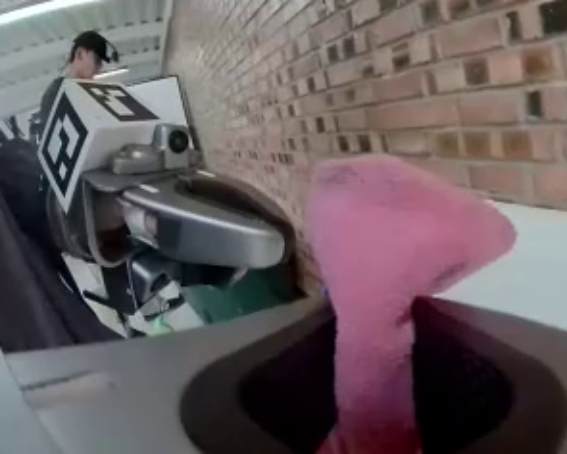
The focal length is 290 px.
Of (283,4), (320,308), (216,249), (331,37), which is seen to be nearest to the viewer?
(320,308)

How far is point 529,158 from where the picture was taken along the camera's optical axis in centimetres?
32.6

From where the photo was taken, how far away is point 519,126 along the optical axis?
31.7cm

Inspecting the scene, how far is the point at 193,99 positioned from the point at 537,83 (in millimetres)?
3087

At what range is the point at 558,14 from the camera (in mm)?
190

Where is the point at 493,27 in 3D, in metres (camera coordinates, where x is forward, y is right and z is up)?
(0.280, 0.293, 0.284)

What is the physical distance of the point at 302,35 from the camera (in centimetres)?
73.8

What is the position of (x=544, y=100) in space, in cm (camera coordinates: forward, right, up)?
(26.5, 35.3, 16.0)

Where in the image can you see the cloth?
[385, 239]

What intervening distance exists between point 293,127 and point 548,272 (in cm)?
90.5

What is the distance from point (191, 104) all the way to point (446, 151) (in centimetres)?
316.1

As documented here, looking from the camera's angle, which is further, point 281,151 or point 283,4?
point 281,151

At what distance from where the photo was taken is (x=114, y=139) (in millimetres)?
193

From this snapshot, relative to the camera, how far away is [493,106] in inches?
13.51

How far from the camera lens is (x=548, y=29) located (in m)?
0.212

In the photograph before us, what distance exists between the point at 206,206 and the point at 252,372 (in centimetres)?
12.2

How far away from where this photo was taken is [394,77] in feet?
1.650

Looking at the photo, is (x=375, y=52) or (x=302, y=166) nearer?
(x=375, y=52)
